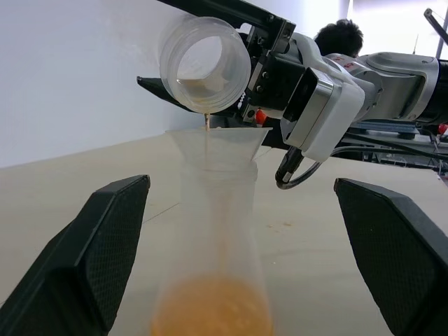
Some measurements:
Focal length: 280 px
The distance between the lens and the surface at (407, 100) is 24.5 cm.
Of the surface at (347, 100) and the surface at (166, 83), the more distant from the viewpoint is the surface at (166, 83).
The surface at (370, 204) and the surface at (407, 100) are 21.8 cm apart.
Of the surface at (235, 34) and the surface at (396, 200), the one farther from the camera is the surface at (235, 34).
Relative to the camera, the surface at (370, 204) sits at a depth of 8.0 cm.
